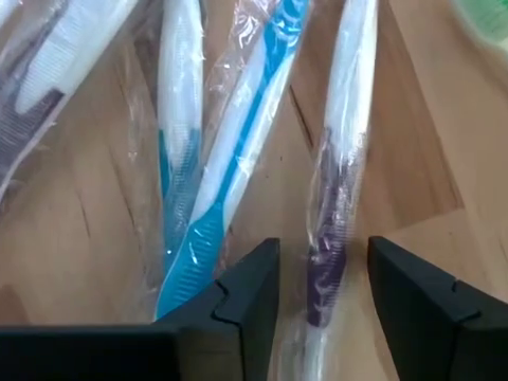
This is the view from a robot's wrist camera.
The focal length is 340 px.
Image vertical correction to aim the fingers at the white toothbrush at (22, 100) - up
the white toothbrush at (22, 100) approach depth from the gripper tips - 0.6 centimeters
the white toothbrush at (22, 100) side relative to gripper (left/right) - left
